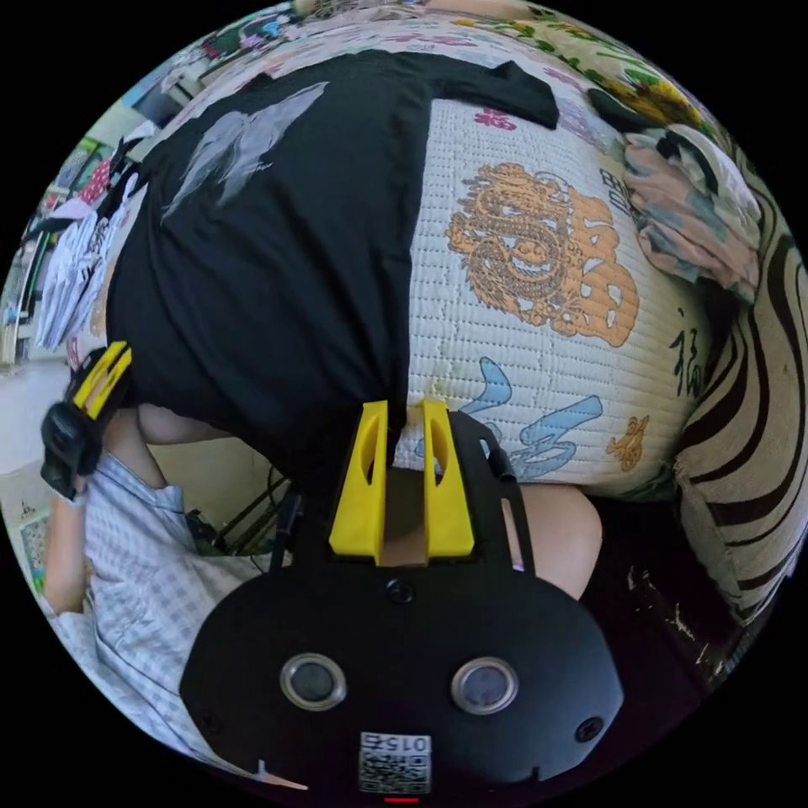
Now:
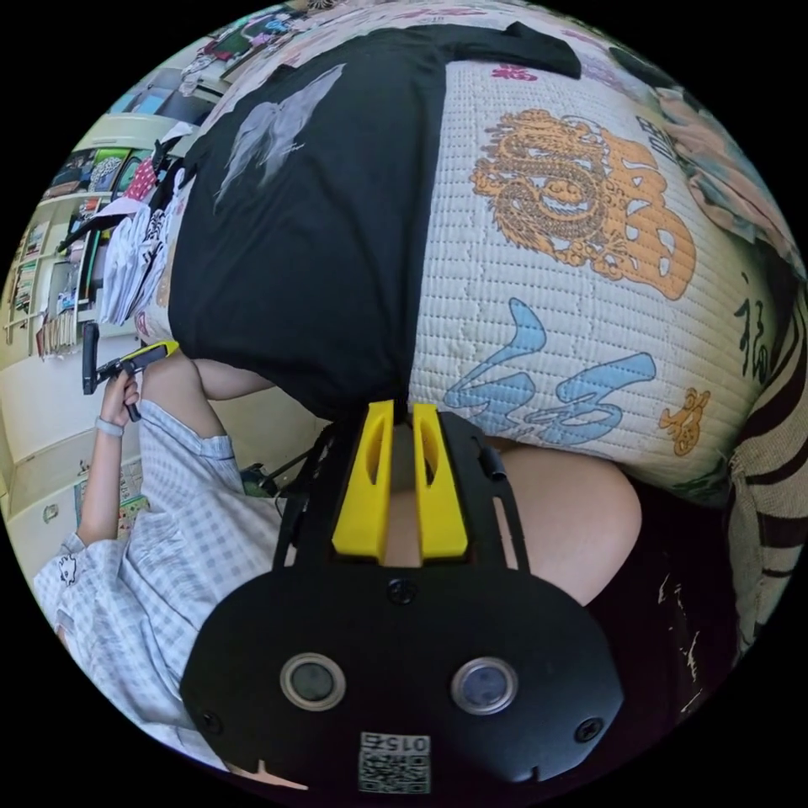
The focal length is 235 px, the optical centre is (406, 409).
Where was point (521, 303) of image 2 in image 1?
[491, 361]
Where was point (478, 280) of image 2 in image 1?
[451, 339]
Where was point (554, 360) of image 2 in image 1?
[518, 411]
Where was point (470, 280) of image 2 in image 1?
[443, 339]
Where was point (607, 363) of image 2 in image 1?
[562, 409]
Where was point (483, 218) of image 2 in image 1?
[457, 276]
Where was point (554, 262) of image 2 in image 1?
[519, 322]
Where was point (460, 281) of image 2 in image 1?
[435, 340]
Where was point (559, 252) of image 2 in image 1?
[524, 312]
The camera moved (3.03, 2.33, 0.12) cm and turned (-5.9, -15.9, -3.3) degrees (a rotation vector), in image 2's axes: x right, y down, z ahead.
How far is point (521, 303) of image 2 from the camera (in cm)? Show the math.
Match in image 1: (491, 361)
Lens distortion: too large to triangulate
Estimated depth ≈ 13.4 cm
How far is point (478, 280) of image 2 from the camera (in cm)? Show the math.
Match in image 1: (451, 339)
Lens distortion: too large to triangulate
Estimated depth ≈ 14.1 cm
